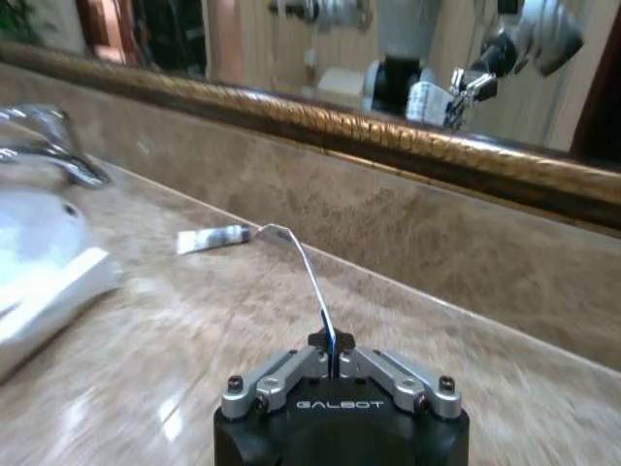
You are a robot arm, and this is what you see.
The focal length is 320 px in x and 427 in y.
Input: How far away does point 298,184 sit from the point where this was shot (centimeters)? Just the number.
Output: 49.9
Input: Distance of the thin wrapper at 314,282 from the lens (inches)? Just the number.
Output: 18.2
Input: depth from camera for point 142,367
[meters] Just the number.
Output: 0.358
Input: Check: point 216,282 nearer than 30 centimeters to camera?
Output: No
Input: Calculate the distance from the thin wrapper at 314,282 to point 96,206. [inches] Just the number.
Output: 18.1
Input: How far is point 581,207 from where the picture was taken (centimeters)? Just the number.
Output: 34.5
